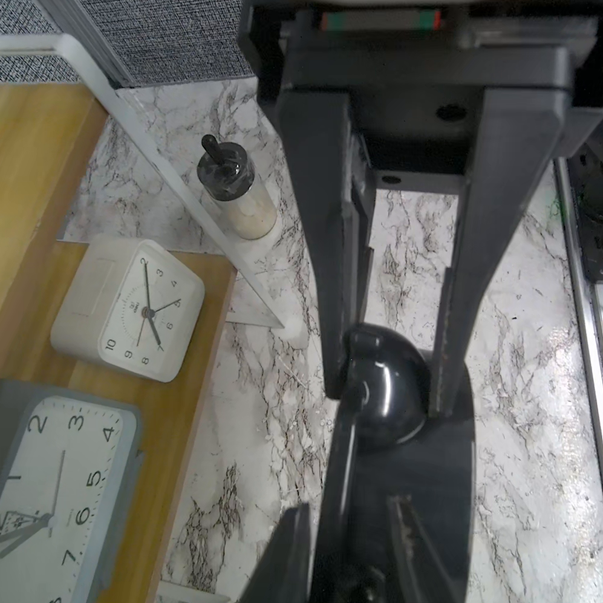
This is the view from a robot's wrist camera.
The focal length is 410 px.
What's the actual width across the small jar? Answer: 56mm
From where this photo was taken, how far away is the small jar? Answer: 451mm
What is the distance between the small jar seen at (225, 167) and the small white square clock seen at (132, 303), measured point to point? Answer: 231mm
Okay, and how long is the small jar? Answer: 140mm
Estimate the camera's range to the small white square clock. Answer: 265mm
